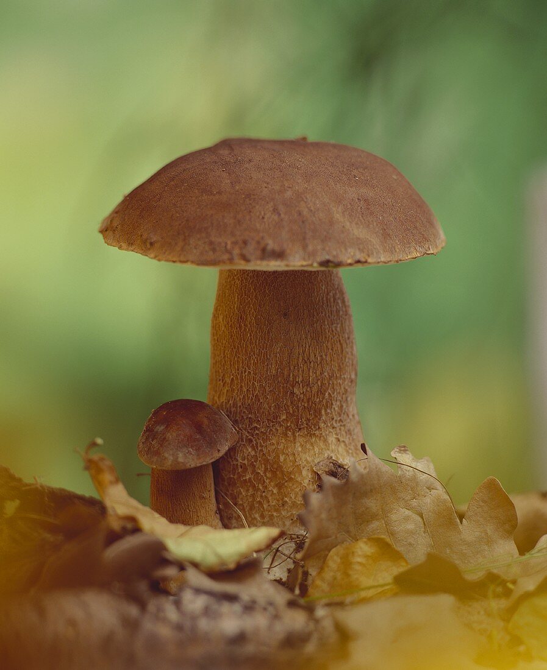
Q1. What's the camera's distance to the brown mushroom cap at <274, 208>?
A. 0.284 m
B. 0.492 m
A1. A.

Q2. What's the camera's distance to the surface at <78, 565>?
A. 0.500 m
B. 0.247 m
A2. B.

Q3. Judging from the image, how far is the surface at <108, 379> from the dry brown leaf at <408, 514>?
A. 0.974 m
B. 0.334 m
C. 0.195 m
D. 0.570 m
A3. C.

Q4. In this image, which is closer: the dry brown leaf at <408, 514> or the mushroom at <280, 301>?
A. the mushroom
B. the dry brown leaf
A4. B.

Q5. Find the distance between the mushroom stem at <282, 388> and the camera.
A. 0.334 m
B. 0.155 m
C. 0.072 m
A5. A.

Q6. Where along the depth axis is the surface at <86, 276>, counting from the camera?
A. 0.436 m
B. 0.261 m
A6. A.

